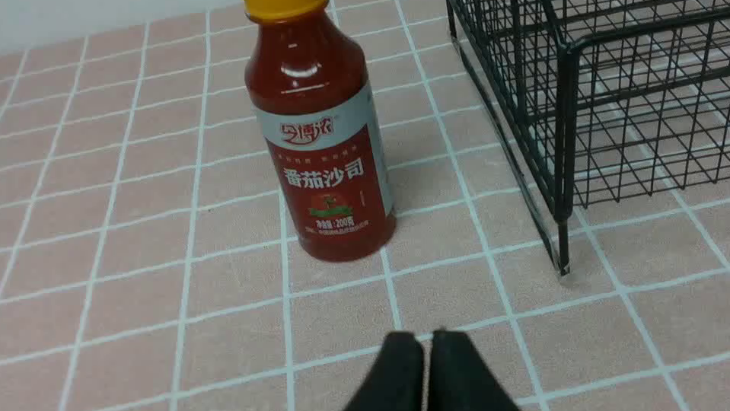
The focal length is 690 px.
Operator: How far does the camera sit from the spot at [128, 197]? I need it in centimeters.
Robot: Depth: 40.3 centimeters.
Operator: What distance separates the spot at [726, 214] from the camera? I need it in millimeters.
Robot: 318 millimeters from the camera.
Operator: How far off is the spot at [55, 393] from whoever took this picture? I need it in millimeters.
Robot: Around 308 millimeters.
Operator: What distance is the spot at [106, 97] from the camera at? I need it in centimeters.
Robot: Its depth is about 49.1 centimeters.
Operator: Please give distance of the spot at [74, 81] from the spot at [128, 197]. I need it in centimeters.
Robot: Just about 15.9 centimeters.
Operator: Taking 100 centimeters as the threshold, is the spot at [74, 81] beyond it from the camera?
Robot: No
